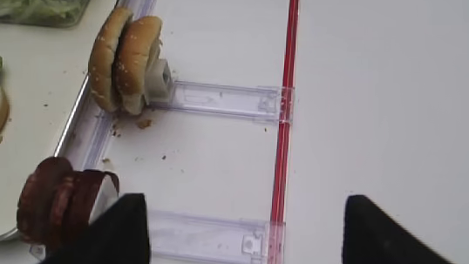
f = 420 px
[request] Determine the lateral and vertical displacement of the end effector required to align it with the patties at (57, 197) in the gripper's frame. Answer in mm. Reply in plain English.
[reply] Aligning the claw with the patties at (57, 197) in the end effector's frame takes 128 millimetres left and 88 millimetres down.
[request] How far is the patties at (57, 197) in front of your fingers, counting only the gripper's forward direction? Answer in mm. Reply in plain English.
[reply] Along the gripper's pointing direction, the patties at (57, 197) lie ahead of the fingertips by 151 millimetres.
